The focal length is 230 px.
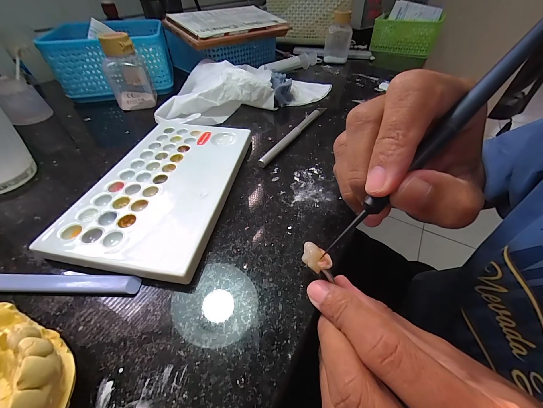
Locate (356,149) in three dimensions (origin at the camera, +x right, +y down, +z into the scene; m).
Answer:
(0.040, -0.026, 0.108)

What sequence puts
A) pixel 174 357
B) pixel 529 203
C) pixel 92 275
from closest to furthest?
pixel 174 357
pixel 92 275
pixel 529 203

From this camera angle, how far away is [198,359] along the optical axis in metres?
0.10

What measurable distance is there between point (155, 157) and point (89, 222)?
0.07 m

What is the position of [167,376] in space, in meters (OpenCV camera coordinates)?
(-0.044, 0.074, 0.098)

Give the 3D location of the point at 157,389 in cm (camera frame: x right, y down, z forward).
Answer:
(-4.7, 7.7, 9.5)

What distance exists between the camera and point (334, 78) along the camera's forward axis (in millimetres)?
365

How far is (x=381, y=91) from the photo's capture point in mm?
328

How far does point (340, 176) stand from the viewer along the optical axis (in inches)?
4.99

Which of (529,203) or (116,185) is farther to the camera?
(529,203)

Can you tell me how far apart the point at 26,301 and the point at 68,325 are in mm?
31

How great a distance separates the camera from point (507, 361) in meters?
0.20

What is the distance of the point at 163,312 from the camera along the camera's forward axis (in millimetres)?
116

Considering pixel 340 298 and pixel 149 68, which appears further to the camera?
pixel 149 68

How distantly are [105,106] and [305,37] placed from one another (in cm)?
37.8

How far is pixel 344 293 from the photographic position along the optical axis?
0.11 meters

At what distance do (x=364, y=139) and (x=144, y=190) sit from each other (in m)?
0.15

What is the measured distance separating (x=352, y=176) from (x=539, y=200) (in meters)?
0.20

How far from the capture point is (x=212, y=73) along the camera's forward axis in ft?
0.90

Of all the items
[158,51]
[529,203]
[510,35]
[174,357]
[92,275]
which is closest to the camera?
[174,357]

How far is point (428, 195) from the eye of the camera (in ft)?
0.31

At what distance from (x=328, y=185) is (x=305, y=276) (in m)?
0.08

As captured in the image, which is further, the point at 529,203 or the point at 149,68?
the point at 149,68
